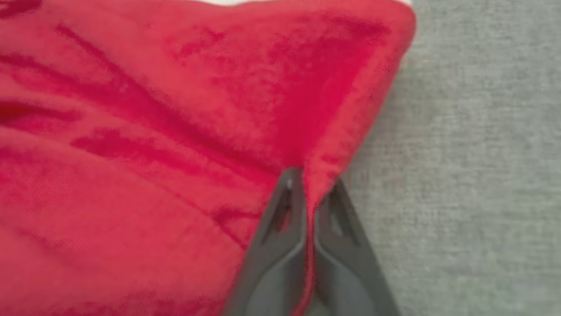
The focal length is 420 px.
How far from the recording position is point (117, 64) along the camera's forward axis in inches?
4.58

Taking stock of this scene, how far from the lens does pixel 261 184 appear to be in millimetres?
105

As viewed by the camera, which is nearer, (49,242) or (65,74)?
(49,242)

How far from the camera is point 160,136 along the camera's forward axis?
0.114m

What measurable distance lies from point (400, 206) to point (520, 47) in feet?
0.193

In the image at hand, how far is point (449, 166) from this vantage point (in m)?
0.100

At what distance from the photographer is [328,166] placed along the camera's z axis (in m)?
0.092

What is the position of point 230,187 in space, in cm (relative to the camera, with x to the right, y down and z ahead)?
(-1.2, 0.7, 10.6)

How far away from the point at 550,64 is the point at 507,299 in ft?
0.212

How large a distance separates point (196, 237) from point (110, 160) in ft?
0.113

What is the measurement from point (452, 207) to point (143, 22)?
0.319 ft

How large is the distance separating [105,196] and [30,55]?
0.052 meters

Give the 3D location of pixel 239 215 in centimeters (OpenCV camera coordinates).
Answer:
(-1.0, 1.4, 10.2)

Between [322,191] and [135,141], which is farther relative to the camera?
[135,141]

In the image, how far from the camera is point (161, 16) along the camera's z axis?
0.121 m

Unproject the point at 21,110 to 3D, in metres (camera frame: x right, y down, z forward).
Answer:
(-0.074, -0.014, 0.121)

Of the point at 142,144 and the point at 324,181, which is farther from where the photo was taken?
the point at 142,144

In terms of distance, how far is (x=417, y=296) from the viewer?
0.287 feet

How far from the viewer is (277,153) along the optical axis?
103 millimetres

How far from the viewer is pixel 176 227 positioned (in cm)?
9.9

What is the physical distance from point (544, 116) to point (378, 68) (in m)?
0.044
